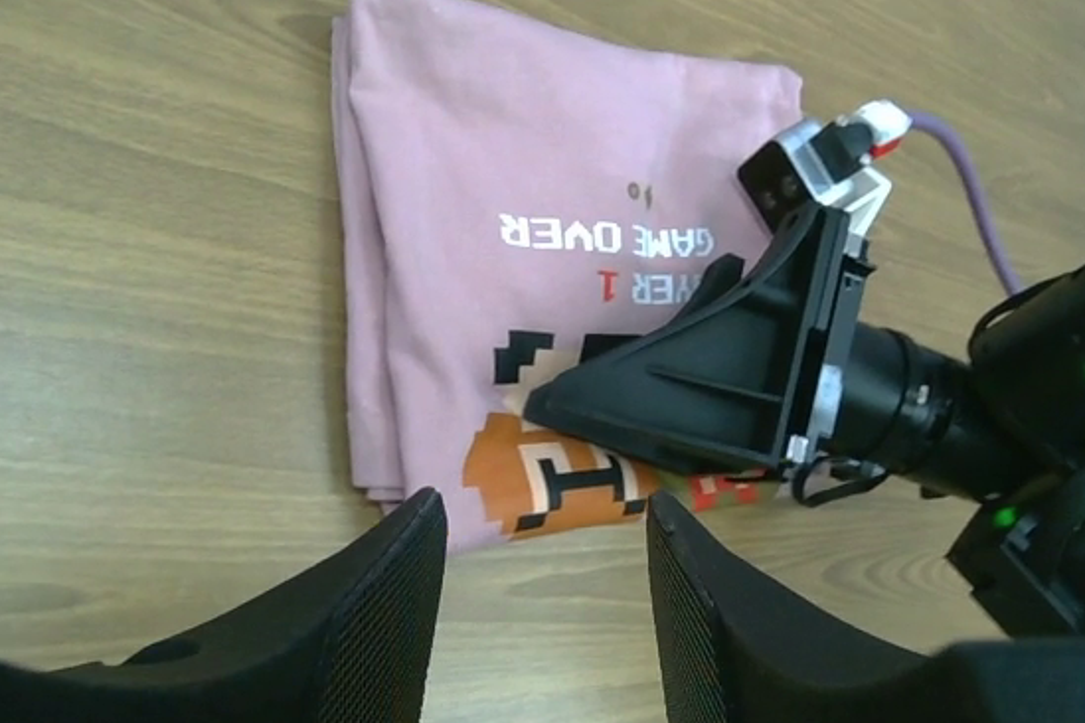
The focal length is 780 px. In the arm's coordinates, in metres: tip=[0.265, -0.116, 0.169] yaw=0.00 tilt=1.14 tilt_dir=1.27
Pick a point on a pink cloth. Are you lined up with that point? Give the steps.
Pink cloth: pixel (540, 194)
Where the gripper would land if lowered vertically: (326, 527)
Error right in the picture ≈ 0.071 m
Error up in the picture ≈ 0.134 m
Picture right, in the arm's axes = (cos(yaw), sin(yaw)) = (cos(0.00), sin(0.00)) = (1.000, 0.000)
Picture up, in the arm's axes = (-sin(yaw), cos(yaw)) = (0.000, 1.000)
Move = error right × picture right + error up × picture up = 0.071 × (1.000, 0.000) + 0.134 × (0.000, 1.000) = (0.071, 0.134) m
Target = tip + move = (0.265, -0.116) + (0.071, 0.134) = (0.336, 0.018) m
Length of the move = √(0.071² + 0.134²) = 0.152 m
Lined up (within 0.02 m)? 0.152 ≥ 0.02, so no
